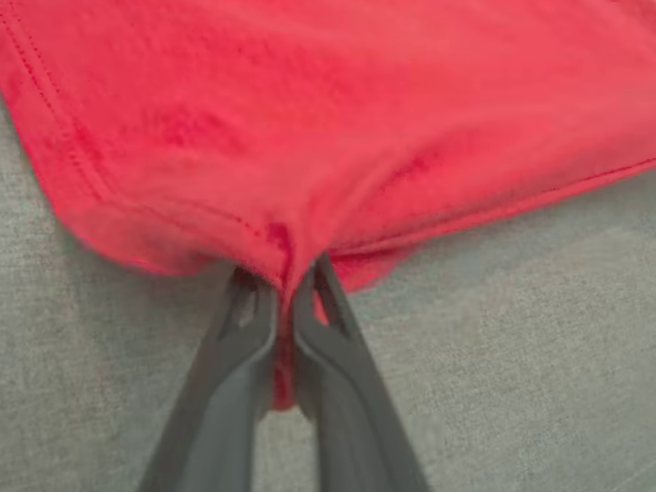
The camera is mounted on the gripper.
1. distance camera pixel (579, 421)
245 mm
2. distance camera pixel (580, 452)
243 mm
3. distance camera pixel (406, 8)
280 mm
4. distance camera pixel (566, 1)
360 mm
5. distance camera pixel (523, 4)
339 mm
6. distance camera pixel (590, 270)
274 mm
